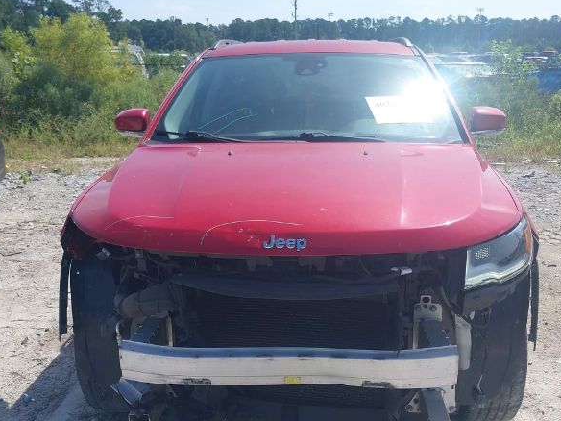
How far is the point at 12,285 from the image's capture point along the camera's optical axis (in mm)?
4959

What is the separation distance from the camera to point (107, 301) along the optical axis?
8.48ft

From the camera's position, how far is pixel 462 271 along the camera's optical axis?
7.40ft

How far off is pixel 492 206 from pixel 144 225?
1318 mm

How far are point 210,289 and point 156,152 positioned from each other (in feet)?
3.57

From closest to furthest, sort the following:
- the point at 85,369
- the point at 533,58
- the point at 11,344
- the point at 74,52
1. the point at 85,369
2. the point at 11,344
3. the point at 74,52
4. the point at 533,58

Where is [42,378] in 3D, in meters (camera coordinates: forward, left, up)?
(3.56, 1.33, -0.94)

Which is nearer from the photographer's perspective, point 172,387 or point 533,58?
point 172,387

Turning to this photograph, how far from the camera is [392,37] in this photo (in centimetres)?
506

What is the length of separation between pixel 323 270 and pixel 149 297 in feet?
2.17

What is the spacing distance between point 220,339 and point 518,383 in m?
1.21

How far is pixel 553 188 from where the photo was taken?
7974 millimetres

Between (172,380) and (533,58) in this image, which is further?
(533,58)

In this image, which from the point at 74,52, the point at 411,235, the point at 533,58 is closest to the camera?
the point at 411,235

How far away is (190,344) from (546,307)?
2.96 meters

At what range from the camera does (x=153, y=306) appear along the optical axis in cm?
242

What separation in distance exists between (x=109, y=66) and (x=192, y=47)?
2559 centimetres

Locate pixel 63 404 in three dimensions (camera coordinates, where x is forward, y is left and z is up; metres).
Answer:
(3.28, 1.11, -1.00)

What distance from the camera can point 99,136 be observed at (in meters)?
12.9

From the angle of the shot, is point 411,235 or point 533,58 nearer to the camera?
point 411,235

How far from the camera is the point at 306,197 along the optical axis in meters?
2.45

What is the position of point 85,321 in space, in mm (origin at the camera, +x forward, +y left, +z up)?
(2606, 791, -452)

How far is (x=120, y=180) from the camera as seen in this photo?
2821mm
